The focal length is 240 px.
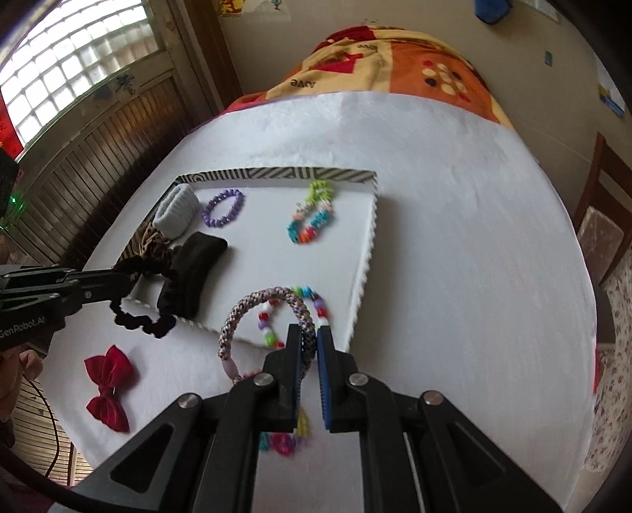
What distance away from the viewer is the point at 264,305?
229mm

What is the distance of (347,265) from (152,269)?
0.182 m

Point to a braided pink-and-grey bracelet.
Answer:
(232,328)

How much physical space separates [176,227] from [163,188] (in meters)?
0.188

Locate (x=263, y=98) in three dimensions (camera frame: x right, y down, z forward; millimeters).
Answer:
(-90, -368, 421)

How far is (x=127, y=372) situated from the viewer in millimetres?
205

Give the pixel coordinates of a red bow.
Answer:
(107,379)

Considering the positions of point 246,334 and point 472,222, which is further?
point 472,222

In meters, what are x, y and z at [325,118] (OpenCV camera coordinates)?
(0.035, -0.260, 0.359)

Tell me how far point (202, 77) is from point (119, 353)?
81.5cm

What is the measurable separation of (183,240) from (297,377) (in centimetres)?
29.4

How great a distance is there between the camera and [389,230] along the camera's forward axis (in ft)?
0.861

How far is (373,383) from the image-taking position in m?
0.075

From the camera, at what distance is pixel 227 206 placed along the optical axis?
331 mm

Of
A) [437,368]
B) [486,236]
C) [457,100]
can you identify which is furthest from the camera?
[457,100]

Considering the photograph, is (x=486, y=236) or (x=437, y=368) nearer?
(x=437, y=368)

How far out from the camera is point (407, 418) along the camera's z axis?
6.2 cm

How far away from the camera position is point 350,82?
36.0cm

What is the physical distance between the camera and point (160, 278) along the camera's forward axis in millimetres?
280
